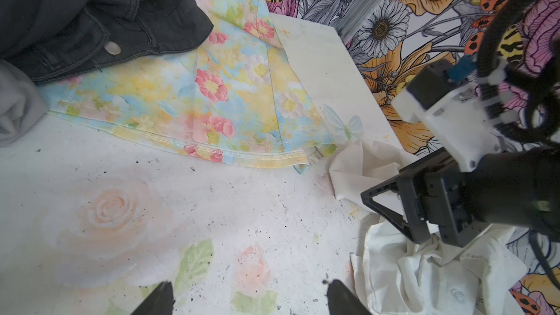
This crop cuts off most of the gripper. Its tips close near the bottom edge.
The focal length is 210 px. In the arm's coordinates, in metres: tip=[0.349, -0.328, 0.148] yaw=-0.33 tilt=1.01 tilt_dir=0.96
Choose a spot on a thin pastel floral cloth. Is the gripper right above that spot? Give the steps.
Thin pastel floral cloth: pixel (216, 103)
Spot straight below the gripper: (192, 295)
Offset right in the image ≈ 0.004 m
Offset up in the image ≈ 0.221 m
Image right, in the arm's axes = (cos(yaw), sin(yaw)) = (cos(-0.33), sin(-0.33)) = (0.946, -0.324)
Image up, in the arm's axes = (-sin(yaw), cos(yaw)) = (0.324, 0.946)
Move = offset right · image right + offset up · image up = 0.004 · (0.946, -0.324) + 0.221 · (0.324, 0.946) = (0.075, 0.208) m
Target = tip + move = (0.349, -0.328) + (0.075, 0.208) = (0.424, -0.120) m
Distance to move = √(0.075² + 0.208²) = 0.221 m
Lined up (within 0.02 m)? 0.221 ≥ 0.02, so no
